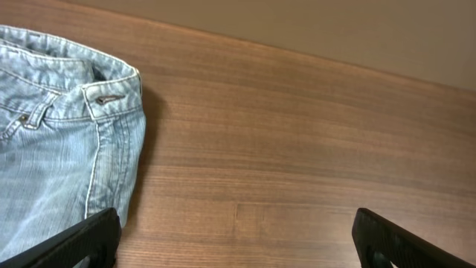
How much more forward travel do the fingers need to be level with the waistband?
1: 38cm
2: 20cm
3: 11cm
2
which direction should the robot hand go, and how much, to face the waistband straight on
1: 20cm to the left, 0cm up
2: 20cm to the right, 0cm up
1
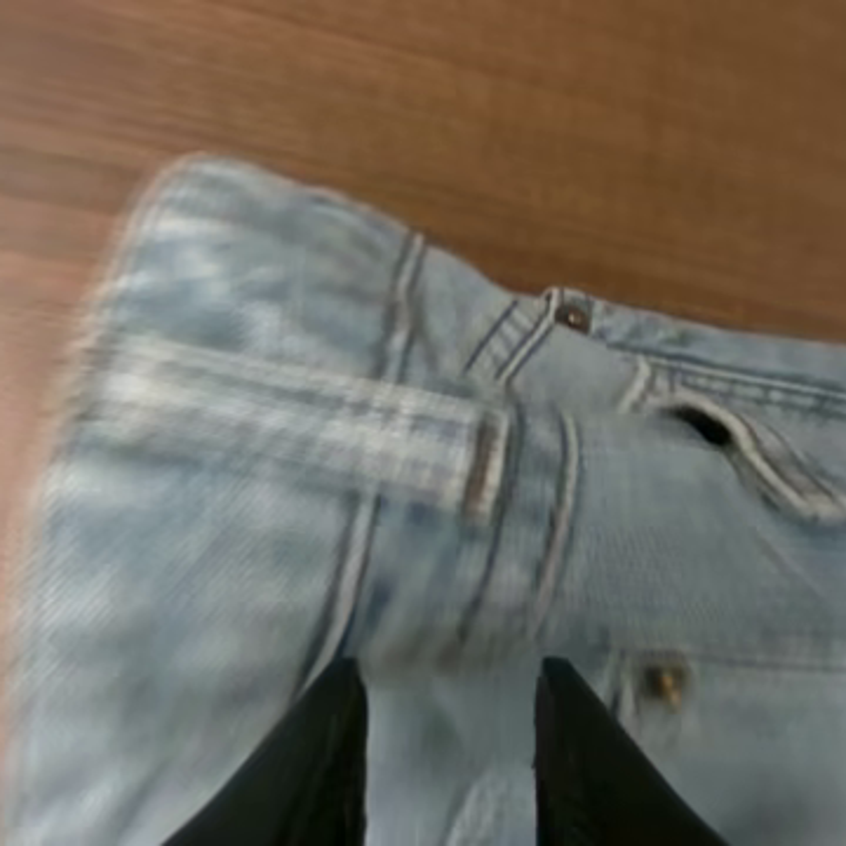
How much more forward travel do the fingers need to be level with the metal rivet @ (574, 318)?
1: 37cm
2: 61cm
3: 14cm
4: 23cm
3
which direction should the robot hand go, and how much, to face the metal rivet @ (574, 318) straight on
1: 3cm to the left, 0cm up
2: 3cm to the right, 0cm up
2
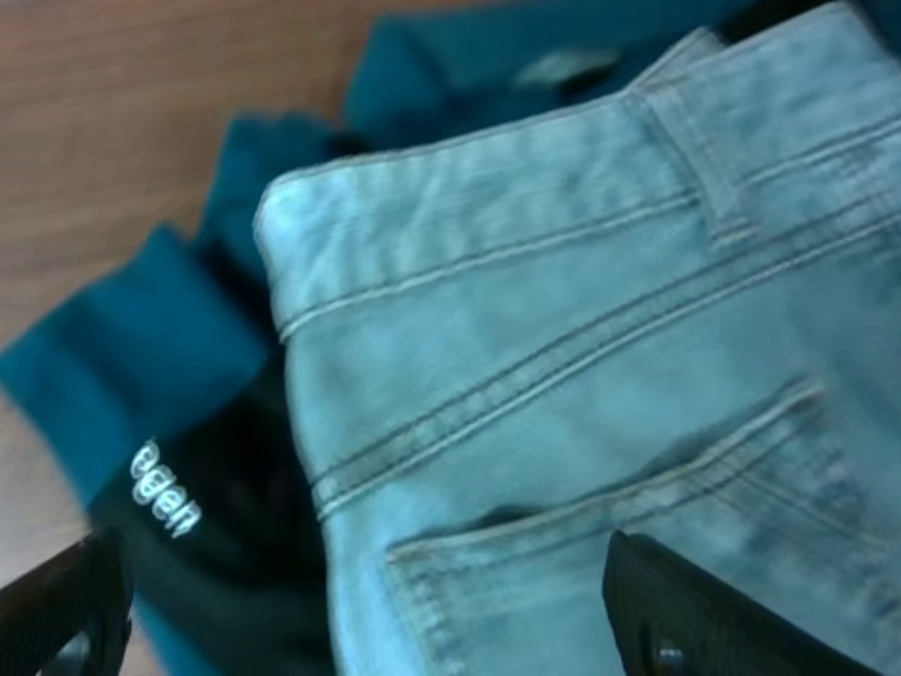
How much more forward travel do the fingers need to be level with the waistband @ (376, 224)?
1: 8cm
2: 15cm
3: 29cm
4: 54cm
1
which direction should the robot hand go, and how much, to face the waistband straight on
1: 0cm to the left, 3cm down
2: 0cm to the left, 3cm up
2
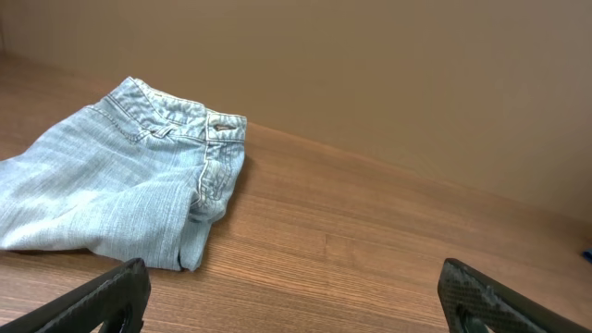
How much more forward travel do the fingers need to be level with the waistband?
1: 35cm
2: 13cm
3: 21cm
1
